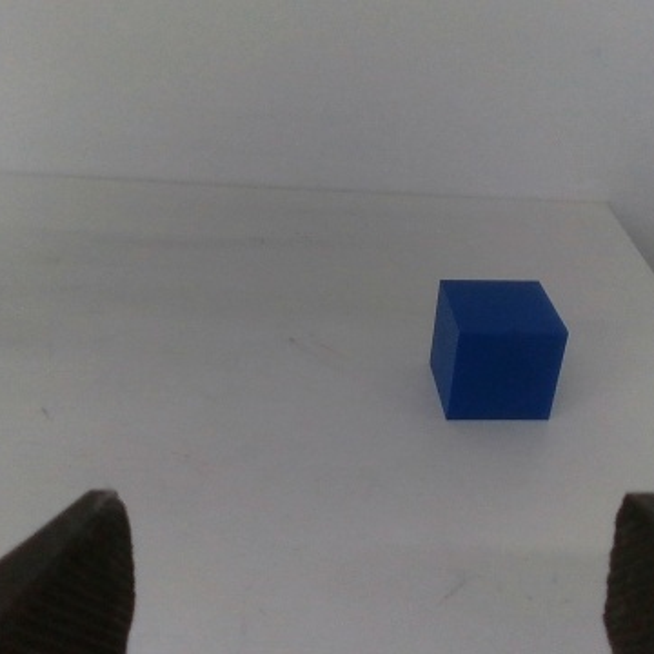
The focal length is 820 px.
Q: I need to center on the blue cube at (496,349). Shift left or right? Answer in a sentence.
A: To line up with the blue cube at (496,349), the gripper must shift right.
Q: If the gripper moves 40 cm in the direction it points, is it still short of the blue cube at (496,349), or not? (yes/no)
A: no
